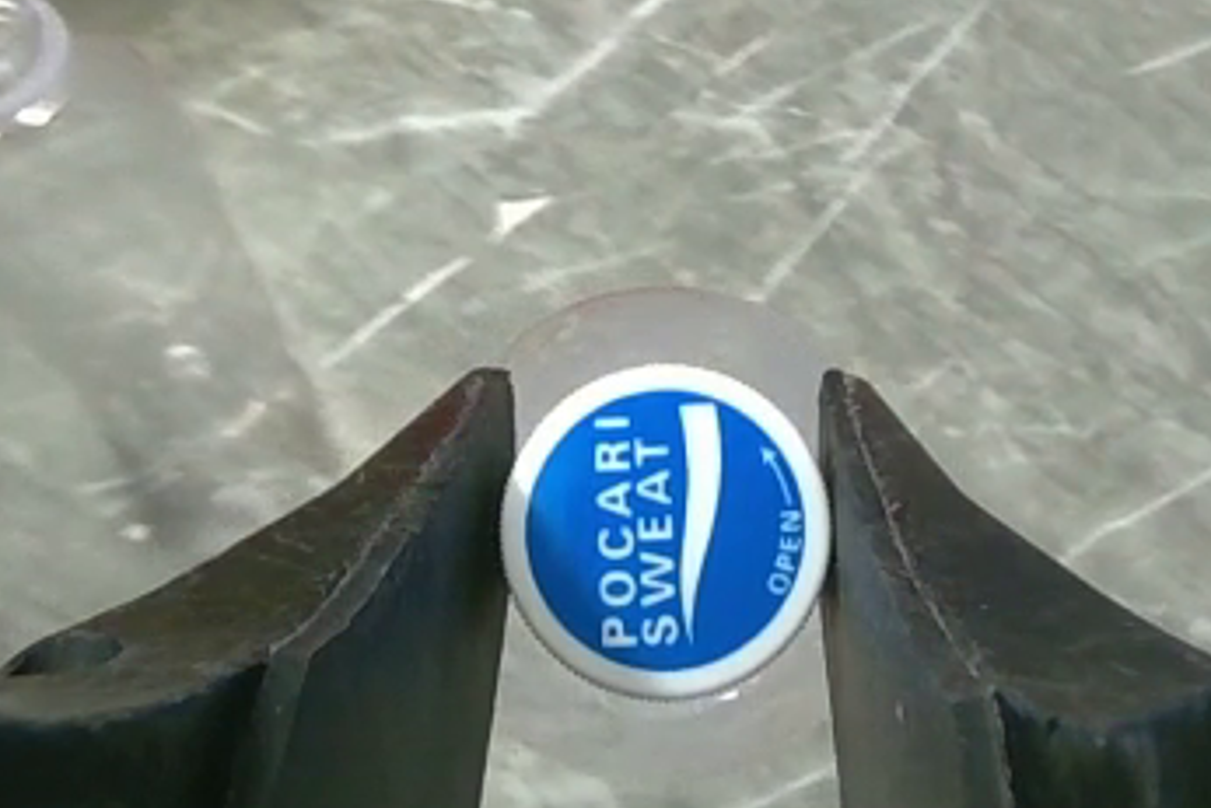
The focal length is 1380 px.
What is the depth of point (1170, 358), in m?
0.493
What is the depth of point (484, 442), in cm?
12.5
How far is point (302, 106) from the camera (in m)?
0.500
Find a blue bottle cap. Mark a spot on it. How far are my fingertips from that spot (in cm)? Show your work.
Where the fingertips would meet: at (662, 408), depth ≈ 14.9 cm
Blue bottle cap: at (666, 526), depth ≈ 12.0 cm
Forward = object depth - fingertip depth = 12.0 - 14.9 = -2.9 cm
Right of the fingertips ≈ 0.1 cm
Down from the fingertips ≈ 0.7 cm
Total distance = √(forward² + right² + down²) = √((-2.9)² + 0.1² + 0.7²) = 3.0 cm
